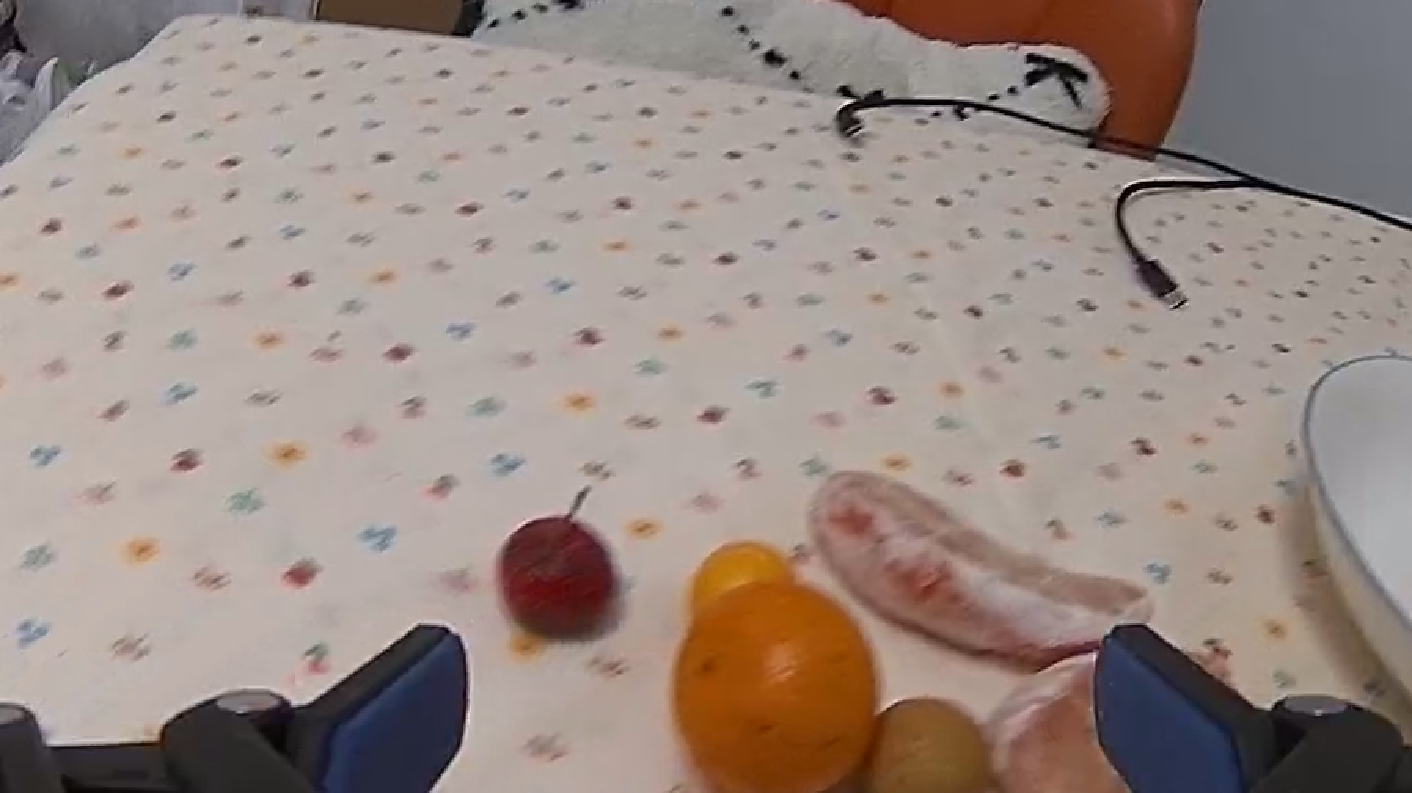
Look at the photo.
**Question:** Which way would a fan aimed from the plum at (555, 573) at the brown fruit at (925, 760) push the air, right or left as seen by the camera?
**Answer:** right

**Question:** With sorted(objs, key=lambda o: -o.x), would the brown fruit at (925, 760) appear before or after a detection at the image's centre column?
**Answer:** before

